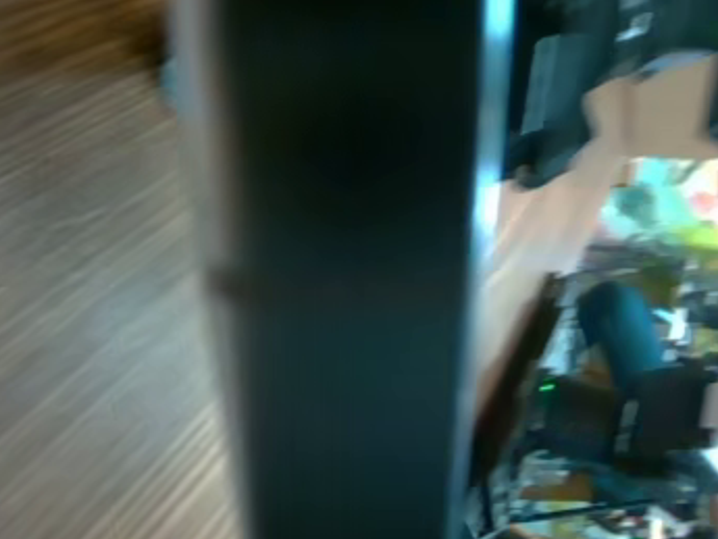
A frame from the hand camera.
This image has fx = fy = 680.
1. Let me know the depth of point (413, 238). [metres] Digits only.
0.048
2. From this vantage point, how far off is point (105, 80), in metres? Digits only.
0.180
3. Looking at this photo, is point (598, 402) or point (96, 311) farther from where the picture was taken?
point (598, 402)
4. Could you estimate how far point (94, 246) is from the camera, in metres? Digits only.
0.185
